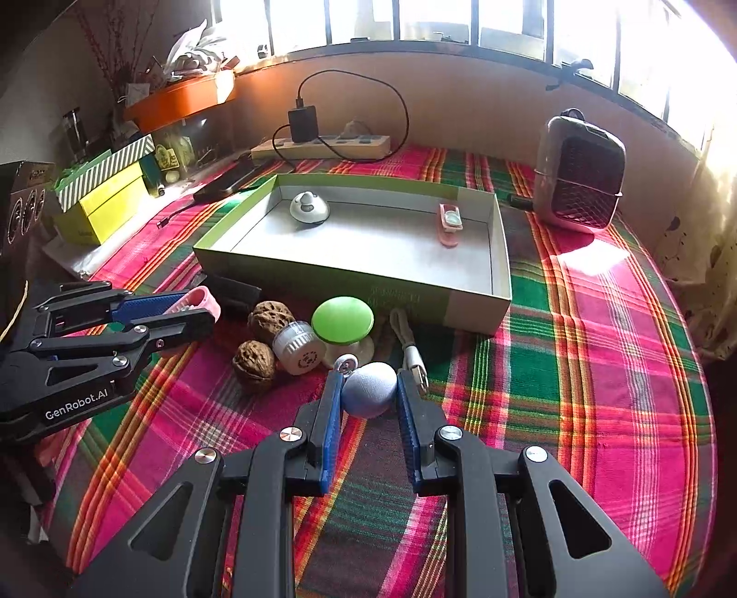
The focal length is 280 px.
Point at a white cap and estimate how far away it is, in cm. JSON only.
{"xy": [298, 347], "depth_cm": 14.5}
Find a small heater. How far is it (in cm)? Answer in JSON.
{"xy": [578, 184], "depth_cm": 21.8}
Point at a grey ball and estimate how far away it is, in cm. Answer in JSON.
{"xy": [370, 390], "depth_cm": 10.6}
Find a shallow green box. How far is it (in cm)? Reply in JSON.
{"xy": [323, 271], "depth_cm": 17.7}
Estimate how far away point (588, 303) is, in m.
0.191
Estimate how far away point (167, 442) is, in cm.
12.9
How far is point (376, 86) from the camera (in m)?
0.416
